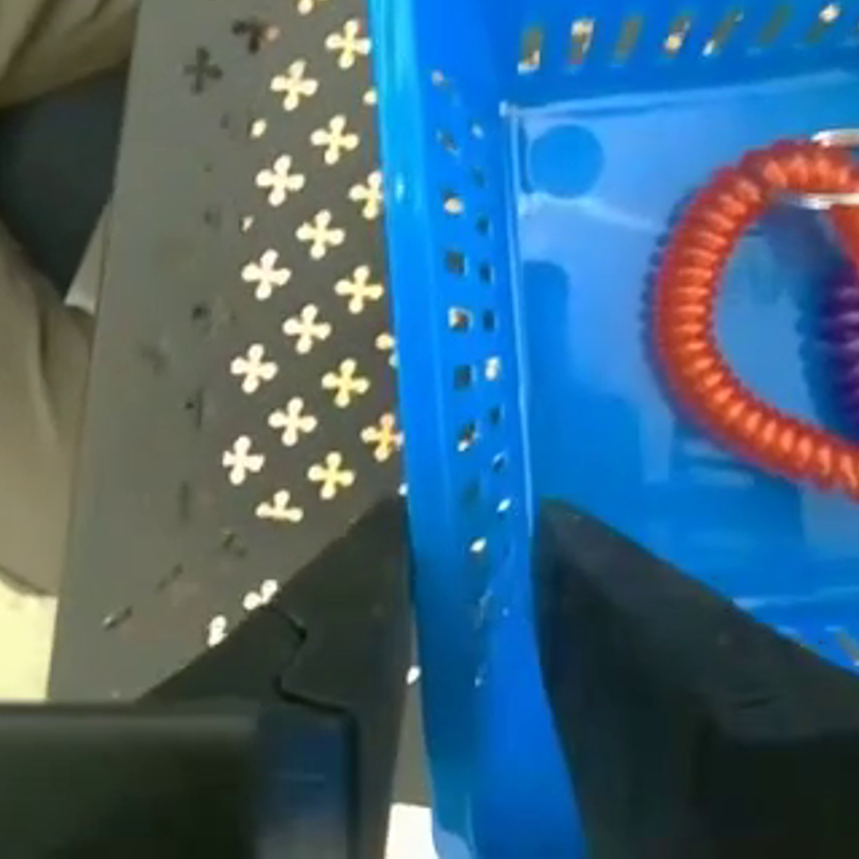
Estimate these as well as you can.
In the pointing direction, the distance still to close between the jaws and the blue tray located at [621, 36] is 4 cm.
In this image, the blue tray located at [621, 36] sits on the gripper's right.
